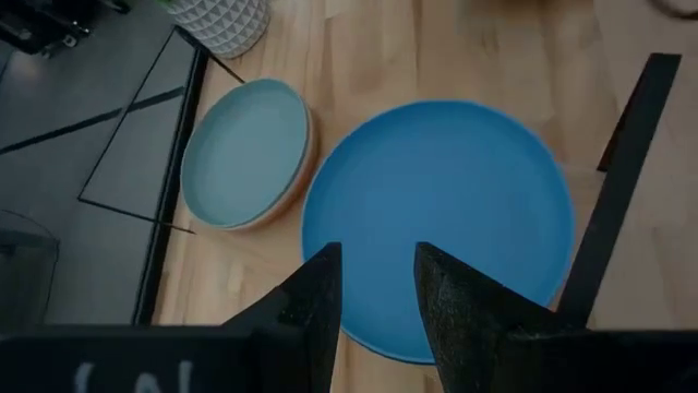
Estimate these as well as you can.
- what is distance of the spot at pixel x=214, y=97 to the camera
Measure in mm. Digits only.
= 594
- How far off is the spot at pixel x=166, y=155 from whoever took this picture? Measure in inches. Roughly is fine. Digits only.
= 24
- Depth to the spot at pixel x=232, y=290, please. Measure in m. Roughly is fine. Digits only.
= 0.44
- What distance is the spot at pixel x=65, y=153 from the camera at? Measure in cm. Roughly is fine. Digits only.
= 275
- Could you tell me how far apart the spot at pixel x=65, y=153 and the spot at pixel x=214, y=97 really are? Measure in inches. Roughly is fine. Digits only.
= 117
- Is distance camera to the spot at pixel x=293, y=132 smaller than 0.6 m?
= Yes
